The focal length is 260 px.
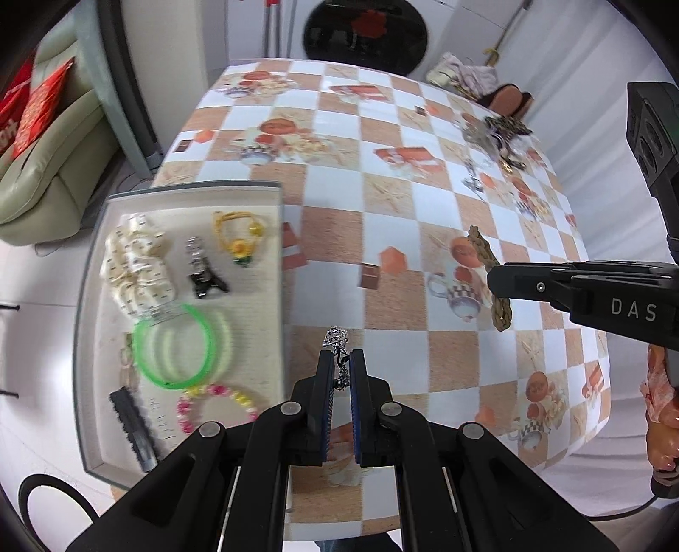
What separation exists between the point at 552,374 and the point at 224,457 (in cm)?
39.8

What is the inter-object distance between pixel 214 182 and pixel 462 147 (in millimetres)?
391

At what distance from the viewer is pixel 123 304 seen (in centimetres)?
17.5

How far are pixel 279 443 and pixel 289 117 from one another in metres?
0.389

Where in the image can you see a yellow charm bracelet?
(238, 234)

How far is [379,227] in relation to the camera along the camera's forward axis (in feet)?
0.914

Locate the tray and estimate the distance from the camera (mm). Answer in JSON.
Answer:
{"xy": [272, 191], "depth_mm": 242}

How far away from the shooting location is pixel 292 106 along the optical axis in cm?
32.3

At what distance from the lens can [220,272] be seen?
22.5 centimetres

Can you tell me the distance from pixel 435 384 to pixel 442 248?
15.3 cm

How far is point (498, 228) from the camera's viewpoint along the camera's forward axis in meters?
0.322

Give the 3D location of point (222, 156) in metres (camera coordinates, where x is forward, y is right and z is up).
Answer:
(0.272, -0.150, 0.166)

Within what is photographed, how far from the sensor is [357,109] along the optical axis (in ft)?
1.134

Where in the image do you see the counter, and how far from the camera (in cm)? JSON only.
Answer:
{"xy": [382, 178], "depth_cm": 30.4}

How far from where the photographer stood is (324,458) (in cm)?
7.0

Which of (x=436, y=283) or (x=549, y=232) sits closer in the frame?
(x=436, y=283)

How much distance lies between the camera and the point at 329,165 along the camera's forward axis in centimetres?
29.5

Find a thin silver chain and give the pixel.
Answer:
[338,340]

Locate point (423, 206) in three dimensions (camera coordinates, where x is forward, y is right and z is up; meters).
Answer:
(0.302, 0.100, 0.104)

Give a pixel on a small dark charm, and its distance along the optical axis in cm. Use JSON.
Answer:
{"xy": [204, 272], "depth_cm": 20.2}

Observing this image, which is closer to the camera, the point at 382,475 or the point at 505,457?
the point at 505,457

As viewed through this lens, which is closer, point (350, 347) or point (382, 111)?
point (350, 347)

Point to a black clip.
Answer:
[132,425]
